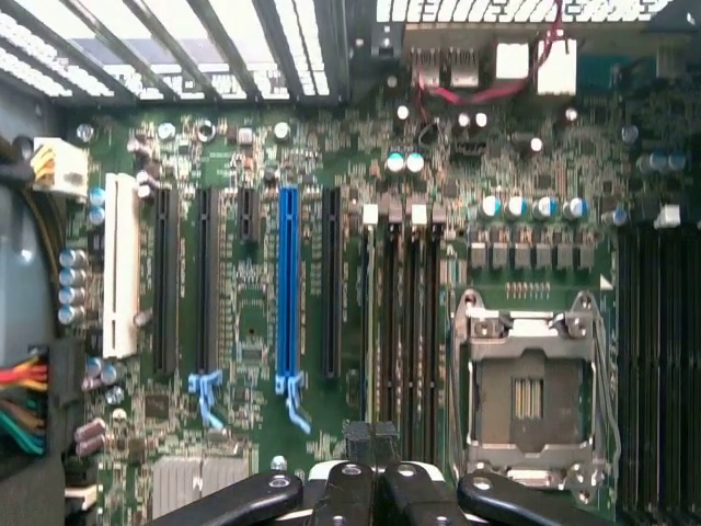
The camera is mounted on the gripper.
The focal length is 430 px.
Give me the range from the camera to the processor socket. Report lengths in inches. A rough figure will do.
Answer:
About 8 in.
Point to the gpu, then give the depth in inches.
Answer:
No gpu visible.
